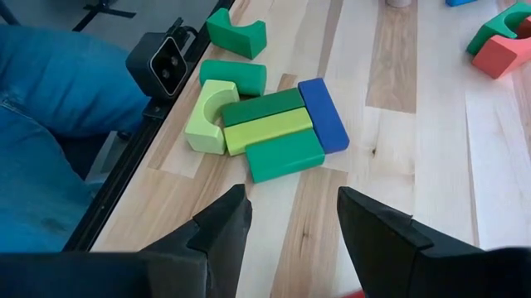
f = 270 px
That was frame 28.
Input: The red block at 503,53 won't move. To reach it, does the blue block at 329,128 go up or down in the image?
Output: up
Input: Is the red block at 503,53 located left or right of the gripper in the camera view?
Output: right
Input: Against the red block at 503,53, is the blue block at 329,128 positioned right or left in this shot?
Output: left
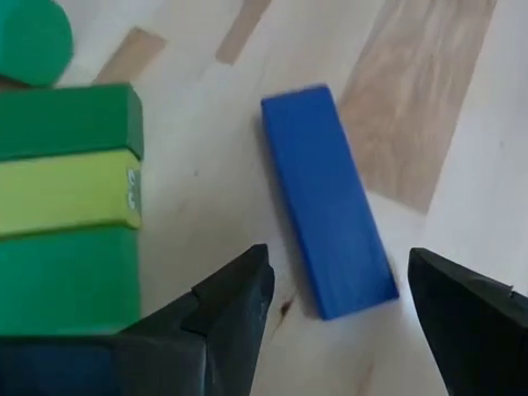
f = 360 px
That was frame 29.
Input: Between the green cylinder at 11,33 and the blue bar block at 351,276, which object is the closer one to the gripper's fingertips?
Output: the blue bar block
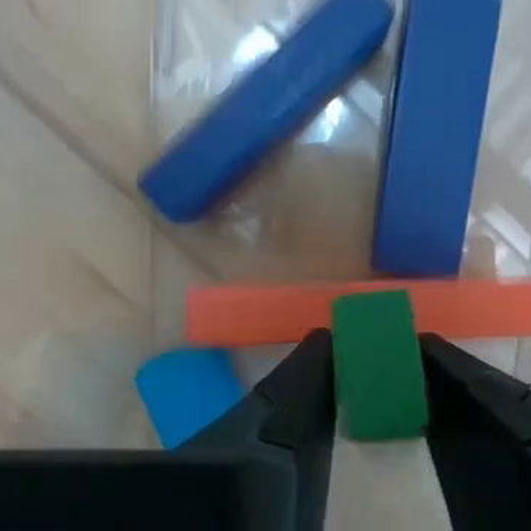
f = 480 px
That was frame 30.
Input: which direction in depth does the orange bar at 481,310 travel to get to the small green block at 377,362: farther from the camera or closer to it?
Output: closer
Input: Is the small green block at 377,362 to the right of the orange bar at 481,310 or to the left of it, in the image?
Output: left
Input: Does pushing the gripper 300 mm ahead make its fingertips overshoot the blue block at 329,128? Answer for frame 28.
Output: yes
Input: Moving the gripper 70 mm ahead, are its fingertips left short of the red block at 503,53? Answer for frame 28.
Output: yes
